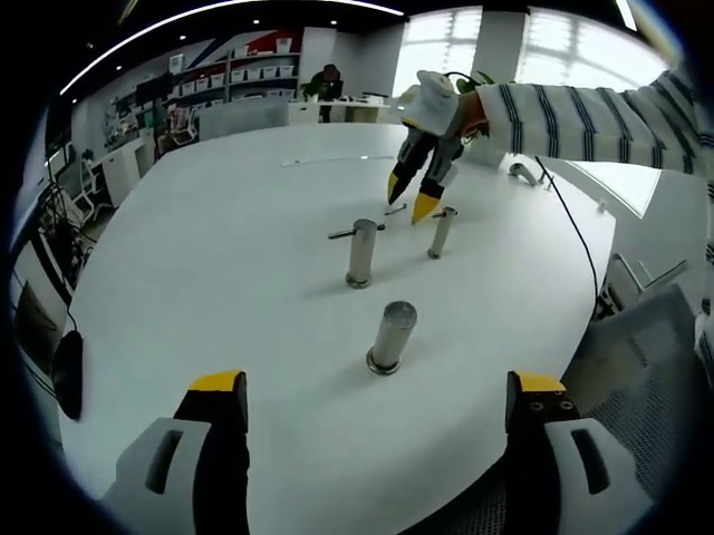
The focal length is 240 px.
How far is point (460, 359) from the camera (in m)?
0.182
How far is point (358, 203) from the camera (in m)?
0.351
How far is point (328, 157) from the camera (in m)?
0.512
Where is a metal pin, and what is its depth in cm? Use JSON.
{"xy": [397, 323], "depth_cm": 12.7}
